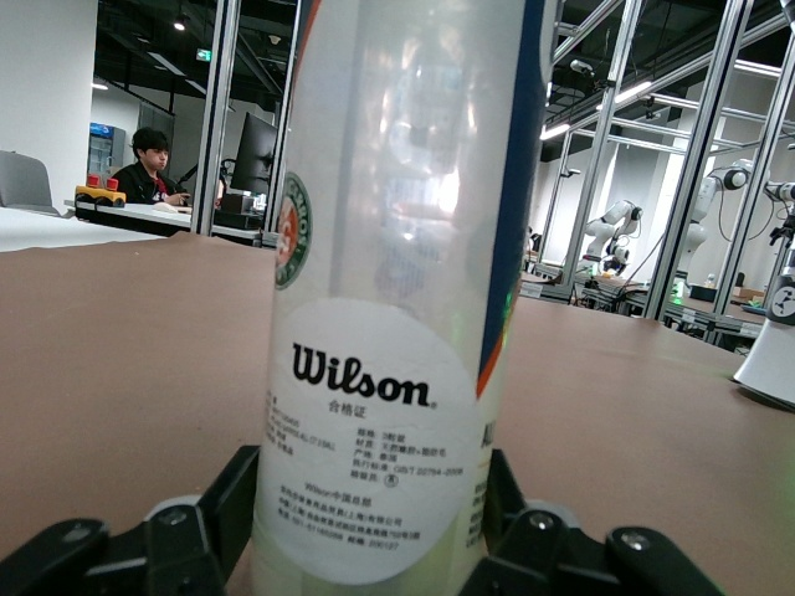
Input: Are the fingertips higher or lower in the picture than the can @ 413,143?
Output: lower
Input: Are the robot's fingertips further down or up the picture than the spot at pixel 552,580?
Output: up
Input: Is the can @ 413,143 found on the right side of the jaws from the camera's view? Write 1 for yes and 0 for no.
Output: 1
